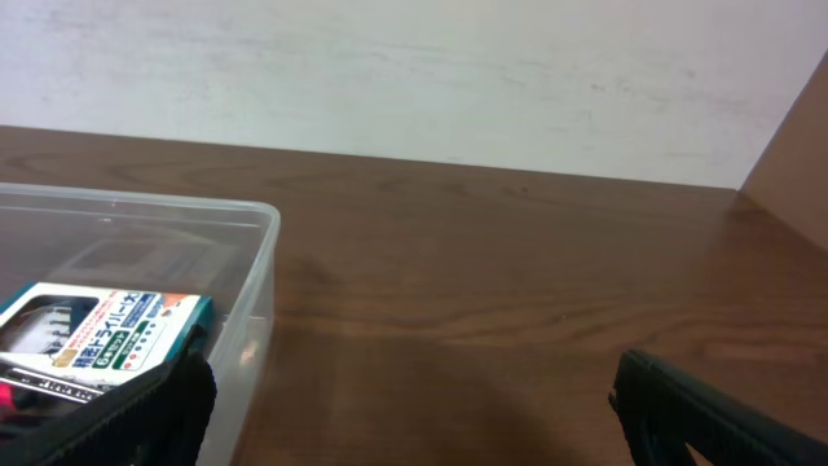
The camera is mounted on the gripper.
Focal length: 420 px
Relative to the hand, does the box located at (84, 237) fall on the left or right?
left

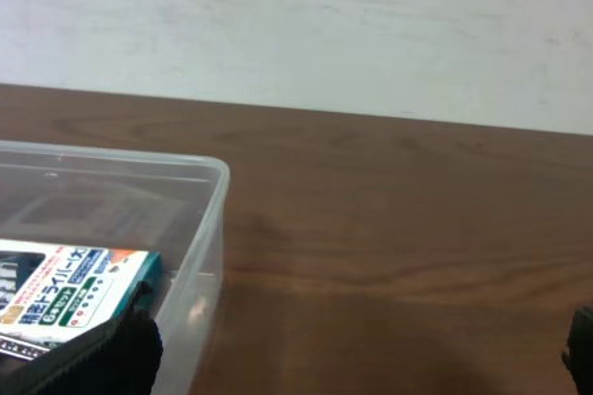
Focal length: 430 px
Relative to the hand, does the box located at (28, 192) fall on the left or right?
left

